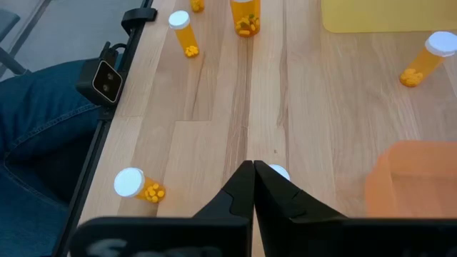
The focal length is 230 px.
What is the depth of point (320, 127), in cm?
26.9
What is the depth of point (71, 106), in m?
0.57
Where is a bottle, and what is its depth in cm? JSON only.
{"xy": [250, 14], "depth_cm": 31.0}
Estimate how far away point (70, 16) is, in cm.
178.2
